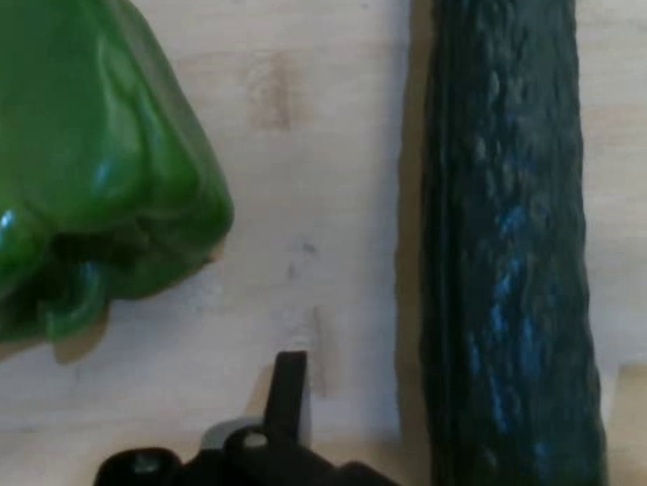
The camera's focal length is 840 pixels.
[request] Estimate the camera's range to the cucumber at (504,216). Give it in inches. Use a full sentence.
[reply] The distance between the lens and the cucumber at (504,216) is 7.1in.
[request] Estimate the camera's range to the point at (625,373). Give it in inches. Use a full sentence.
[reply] The distance between the lens and the point at (625,373) is 8.4in.
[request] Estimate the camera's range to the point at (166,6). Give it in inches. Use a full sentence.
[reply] The distance between the lens and the point at (166,6) is 9.2in.
